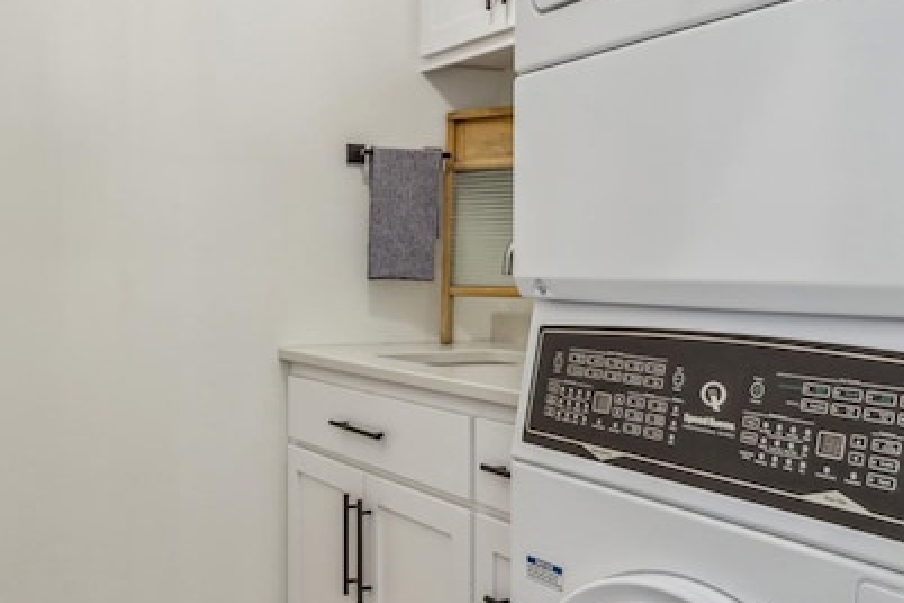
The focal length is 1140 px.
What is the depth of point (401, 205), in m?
2.86
